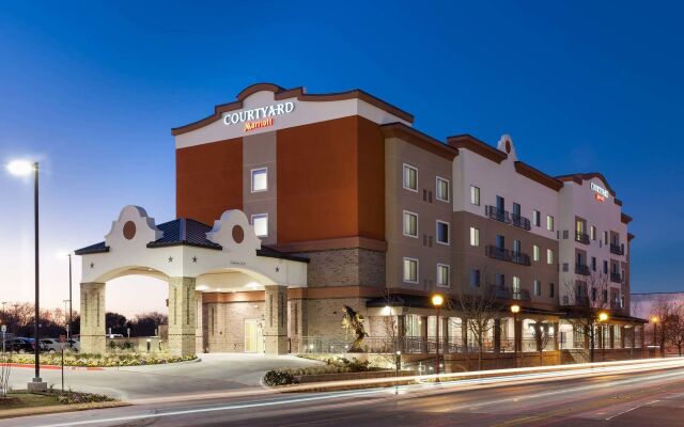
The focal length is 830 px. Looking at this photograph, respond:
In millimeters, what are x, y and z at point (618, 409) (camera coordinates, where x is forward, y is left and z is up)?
(25672, -8562, -6078)

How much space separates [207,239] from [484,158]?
29.6 meters

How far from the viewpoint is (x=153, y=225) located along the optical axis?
48.8 metres

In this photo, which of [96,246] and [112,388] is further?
[96,246]

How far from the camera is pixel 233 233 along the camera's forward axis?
5088 centimetres

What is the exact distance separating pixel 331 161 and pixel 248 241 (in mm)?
9208

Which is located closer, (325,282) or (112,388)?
(112,388)

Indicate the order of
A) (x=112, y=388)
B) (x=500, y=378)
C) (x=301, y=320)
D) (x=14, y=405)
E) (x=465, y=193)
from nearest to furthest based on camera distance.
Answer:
(x=14, y=405) → (x=112, y=388) → (x=500, y=378) → (x=301, y=320) → (x=465, y=193)

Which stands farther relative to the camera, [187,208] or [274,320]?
[187,208]

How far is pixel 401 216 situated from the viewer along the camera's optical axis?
59.1m

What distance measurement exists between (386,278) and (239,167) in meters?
13.9

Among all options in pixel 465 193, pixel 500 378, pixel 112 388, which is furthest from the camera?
pixel 465 193

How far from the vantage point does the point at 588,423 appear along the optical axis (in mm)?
21453

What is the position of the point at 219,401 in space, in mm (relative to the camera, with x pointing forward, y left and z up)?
(29875, 4413, -6803)

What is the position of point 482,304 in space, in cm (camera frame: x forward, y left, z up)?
(5856, -994, -646)

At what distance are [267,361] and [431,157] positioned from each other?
23922 mm

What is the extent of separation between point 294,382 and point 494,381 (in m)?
11.7

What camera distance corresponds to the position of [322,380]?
125 ft

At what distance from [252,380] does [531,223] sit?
47.0 meters

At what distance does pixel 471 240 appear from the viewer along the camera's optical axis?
6688 centimetres

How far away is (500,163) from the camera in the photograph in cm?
7306

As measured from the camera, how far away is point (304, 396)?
106ft

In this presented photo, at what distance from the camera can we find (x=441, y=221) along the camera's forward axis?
64375mm
